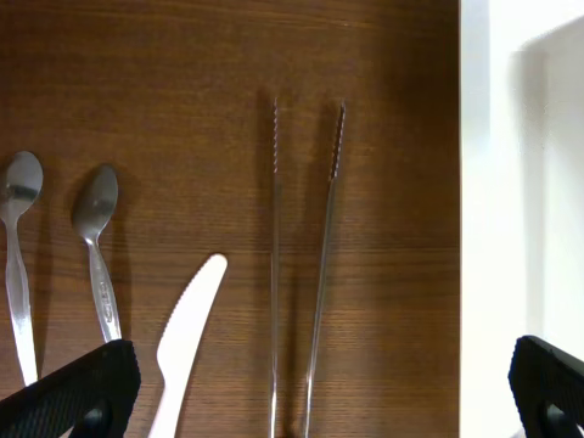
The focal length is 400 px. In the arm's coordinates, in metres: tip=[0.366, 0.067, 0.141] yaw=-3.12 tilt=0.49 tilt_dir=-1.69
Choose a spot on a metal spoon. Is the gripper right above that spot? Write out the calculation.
Metal spoon: at (16, 184)
Where the gripper would land: (307, 281)
Offset right in the image: about -0.172 m
Offset up in the image: about 0.057 m
Image right, in the arm's axes = (cos(yaw), sin(yaw)) = (cos(-3.12), sin(-3.12)) = (-1.000, -0.022)
Image up, in the arm's axes = (-sin(yaw), cos(yaw)) = (0.022, -1.000)
Move = offset right * image right + offset up * image up = -0.172 * (-1.000, -0.022) + 0.057 * (0.022, -1.000) = (0.173, -0.053) m
Goal = tip + move = (0.366, 0.067) + (0.173, -0.053) = (0.539, 0.014) m
Distance to move = sqrt(0.173^2 + (-0.053)^2) = 0.181 m
Lined up (within 0.02 m)? 0.181 >= 0.02, so no
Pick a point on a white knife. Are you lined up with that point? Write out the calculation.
White knife: at (178, 346)
Where the gripper would land: (307, 281)
Offset right in the image: about -0.078 m
Offset up in the image: about -0.039 m
Image right, in the arm's axes = (cos(yaw), sin(yaw)) = (cos(-3.12), sin(-3.12)) = (-1.000, -0.022)
Image up, in the arm's axes = (-sin(yaw), cos(yaw)) = (0.022, -1.000)
Move = offset right * image right + offset up * image up = -0.078 * (-1.000, -0.022) + (-0.039) * (0.022, -1.000) = (0.077, 0.041) m
Goal = tip + move = (0.366, 0.067) + (0.077, 0.041) = (0.443, 0.108) m
Distance to move = sqrt(0.077^2 + 0.041^2) = 0.087 m
Lined up (within 0.02 m)? 0.087 >= 0.02, so no
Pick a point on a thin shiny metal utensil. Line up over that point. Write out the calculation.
Thin shiny metal utensil: at (341, 122)
Where the gripper would land: (307, 281)
Offset right in the image: about 0.020 m
Offset up in the image: about 0.100 m
Image right, in the arm's axes = (cos(yaw), sin(yaw)) = (cos(-3.12), sin(-3.12)) = (-1.000, -0.022)
Image up, in the arm's axes = (-sin(yaw), cos(yaw)) = (0.022, -1.000)
Move = offset right * image right + offset up * image up = 0.020 * (-1.000, -0.022) + 0.100 * (0.022, -1.000) = (-0.018, -0.100) m
Goal = tip + move = (0.366, 0.067) + (-0.018, -0.100) = (0.348, -0.033) m
Distance to move = sqrt((-0.018)^2 + (-0.100)^2) = 0.102 m
Lined up already (within 0.02 m)? 0.102 >= 0.02, so no
